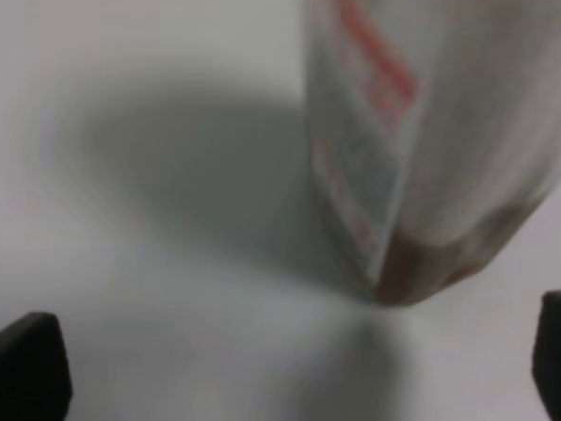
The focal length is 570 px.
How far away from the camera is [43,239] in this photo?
0.157 meters

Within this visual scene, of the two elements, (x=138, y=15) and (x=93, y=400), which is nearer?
(x=93, y=400)

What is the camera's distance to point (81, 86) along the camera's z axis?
180 mm

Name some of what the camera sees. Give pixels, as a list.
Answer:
- little brown drink (421, 271)

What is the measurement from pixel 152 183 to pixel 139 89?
3.5 centimetres

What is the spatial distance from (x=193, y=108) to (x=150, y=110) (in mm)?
13

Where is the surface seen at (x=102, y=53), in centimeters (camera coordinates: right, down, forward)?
(-5.7, -5.1, 18.6)

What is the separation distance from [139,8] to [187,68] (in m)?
0.031

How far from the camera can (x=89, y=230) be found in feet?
0.514

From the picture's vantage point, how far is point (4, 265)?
154 millimetres

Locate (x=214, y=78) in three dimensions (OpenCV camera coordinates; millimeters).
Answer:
(-21, -41, 178)

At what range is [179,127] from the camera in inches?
6.66

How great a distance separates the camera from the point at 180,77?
179mm

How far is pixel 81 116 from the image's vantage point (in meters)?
0.175

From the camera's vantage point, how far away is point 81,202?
0.528 feet
